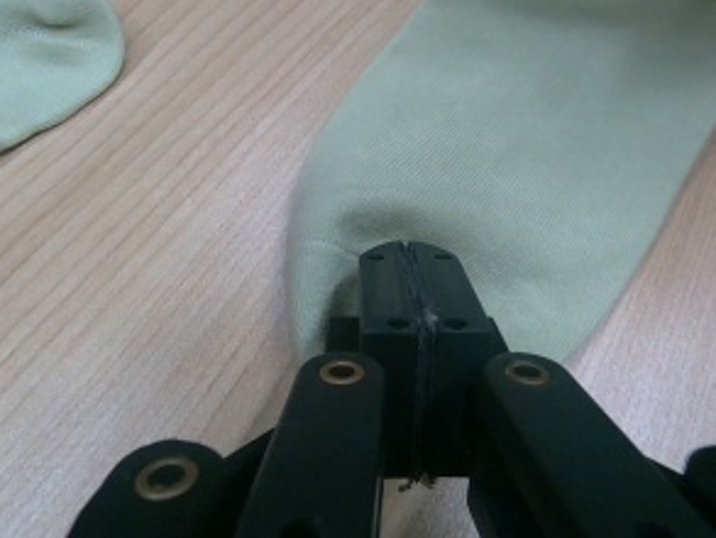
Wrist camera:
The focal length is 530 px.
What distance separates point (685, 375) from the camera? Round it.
The depth is 11 cm.
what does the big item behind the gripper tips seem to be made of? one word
fabric
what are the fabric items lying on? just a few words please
a flat surface with wood grain
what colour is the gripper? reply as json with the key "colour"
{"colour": "black"}
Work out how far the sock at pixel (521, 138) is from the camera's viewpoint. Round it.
13 cm, roughly.
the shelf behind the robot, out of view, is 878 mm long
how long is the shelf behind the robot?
the shelf behind the robot is 878 mm long.
